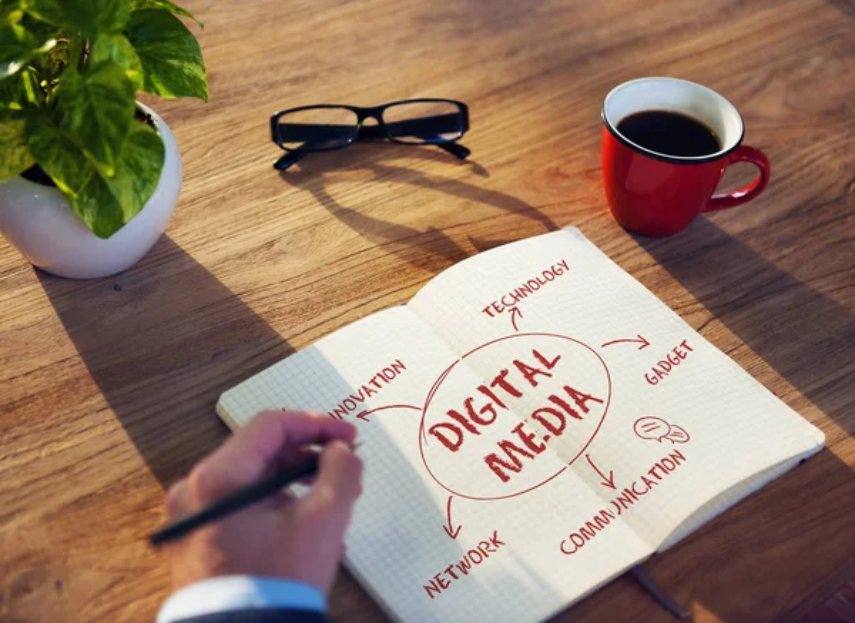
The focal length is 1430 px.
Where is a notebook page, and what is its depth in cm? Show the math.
Location: (640, 369)
Endpoints: (466, 261), (751, 475)
Size in the image = sqrt((751 - 466)^2 + (475 - 261)^2) = 356 px
Real size: about 20.3 cm
Depth = focal length * real size / size in the image = 1430 * 20.3 / 356 = 81.5 cm
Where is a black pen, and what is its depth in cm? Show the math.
Location: (235, 502)
Endpoints: (150, 542), (317, 462)
Size in the image = sqrt((317 - 150)^2 + (542 - 462)^2) = 185 px
Real size: about 8.5 cm
Depth = focal length * real size / size in the image = 1430 * 8.5 / 185 = 65.7 cm
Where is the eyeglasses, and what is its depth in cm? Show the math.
Location: (352, 127)
Endpoints: (271, 133), (468, 121)
Size in the image = sqrt((468 - 271)^2 + (133 - 121)^2) = 197 px
Real size: about 13.1 cm
Depth = focal length * real size / size in the image = 1430 * 13.1 / 197 = 95.1 cm
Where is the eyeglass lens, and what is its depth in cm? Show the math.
Location: (317, 129)
Endpoints: (277, 131), (358, 124)
Size in the image = sqrt((358 - 277)^2 + (131 - 124)^2) = 81 px
Real size: about 5.4 cm
Depth = focal length * real size / size in the image = 1430 * 5.4 / 81 = 95.3 cm
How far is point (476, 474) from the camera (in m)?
0.767
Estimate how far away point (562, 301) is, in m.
0.842
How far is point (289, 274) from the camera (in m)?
0.866
